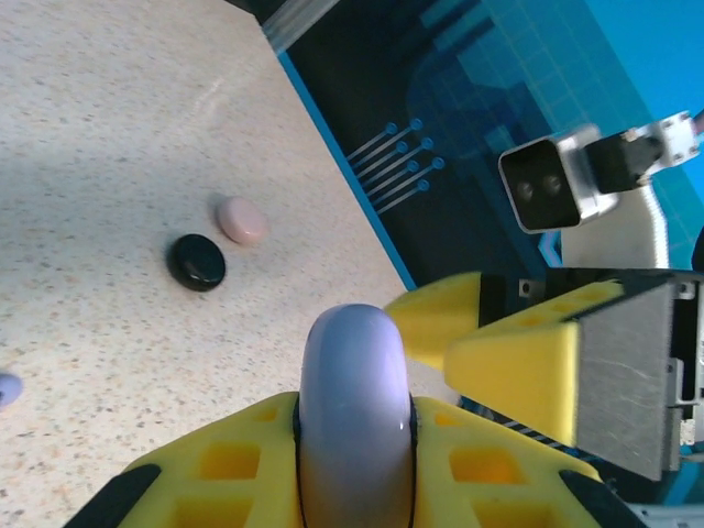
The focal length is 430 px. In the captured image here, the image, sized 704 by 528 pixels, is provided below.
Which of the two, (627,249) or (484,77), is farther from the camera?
(484,77)

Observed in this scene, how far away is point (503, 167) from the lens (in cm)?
20.9

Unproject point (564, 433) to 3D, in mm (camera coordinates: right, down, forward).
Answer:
(60, 48, 119)

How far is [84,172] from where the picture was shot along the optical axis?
0.31 meters

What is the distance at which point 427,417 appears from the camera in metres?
0.08

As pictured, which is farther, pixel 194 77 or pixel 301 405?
pixel 194 77

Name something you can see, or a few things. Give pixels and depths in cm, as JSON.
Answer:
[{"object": "case", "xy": [353, 407], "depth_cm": 7.0}]

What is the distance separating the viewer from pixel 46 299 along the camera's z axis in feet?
0.82

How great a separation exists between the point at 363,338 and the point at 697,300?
12.2 cm

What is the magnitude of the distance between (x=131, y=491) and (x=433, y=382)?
58.6cm

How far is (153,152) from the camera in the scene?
0.38 m

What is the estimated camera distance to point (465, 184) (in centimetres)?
68.8

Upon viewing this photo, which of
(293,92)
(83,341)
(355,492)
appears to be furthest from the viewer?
(293,92)

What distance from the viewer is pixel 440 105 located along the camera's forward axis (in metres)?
0.68

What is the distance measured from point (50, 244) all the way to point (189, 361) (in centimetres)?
11.8

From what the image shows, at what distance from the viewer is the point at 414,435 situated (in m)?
0.08

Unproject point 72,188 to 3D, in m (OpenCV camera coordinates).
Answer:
(-0.196, -0.052, 0.297)

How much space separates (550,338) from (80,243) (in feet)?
0.95
